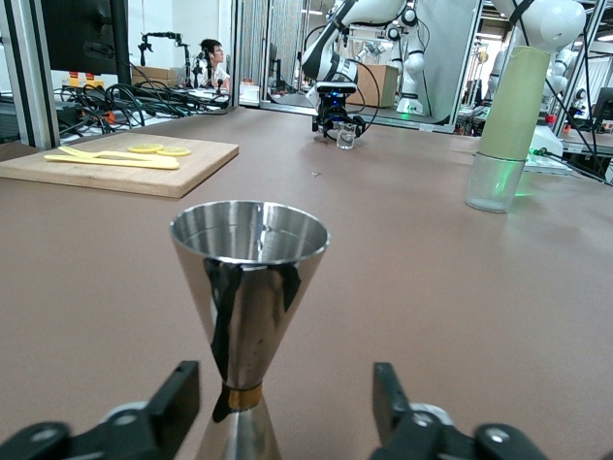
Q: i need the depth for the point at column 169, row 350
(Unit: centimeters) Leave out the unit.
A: 22.4
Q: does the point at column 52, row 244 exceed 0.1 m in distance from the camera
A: yes
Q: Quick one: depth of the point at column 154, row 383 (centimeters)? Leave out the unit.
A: 19.9
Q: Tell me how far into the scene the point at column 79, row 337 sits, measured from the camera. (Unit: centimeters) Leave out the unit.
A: 22.5
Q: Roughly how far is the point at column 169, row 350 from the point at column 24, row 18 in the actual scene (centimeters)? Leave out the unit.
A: 58.4
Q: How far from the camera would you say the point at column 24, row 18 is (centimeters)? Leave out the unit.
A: 54.0
